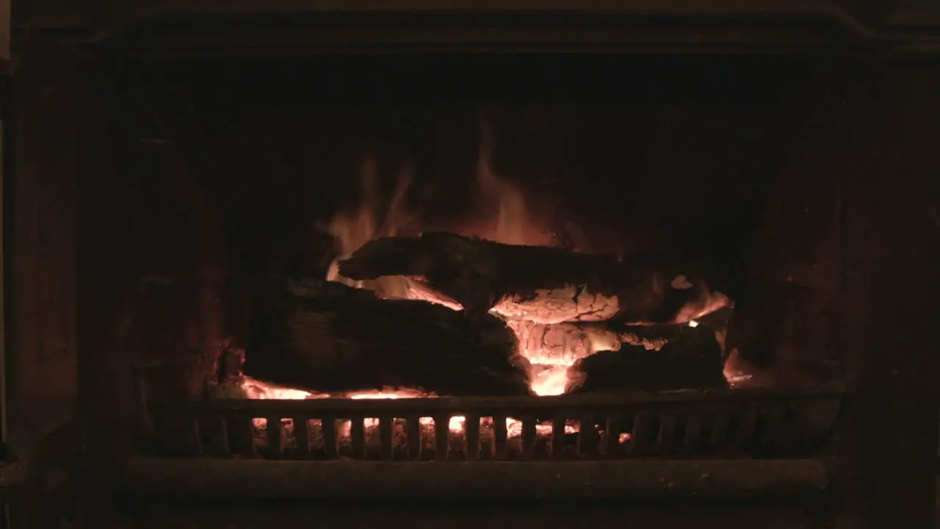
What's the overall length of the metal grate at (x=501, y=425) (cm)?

~51.5 centimeters.

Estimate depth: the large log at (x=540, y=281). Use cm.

~98.2 centimeters.

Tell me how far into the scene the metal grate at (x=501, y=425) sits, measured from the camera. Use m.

~0.880 meters.

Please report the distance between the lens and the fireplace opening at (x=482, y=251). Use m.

~0.982 meters.

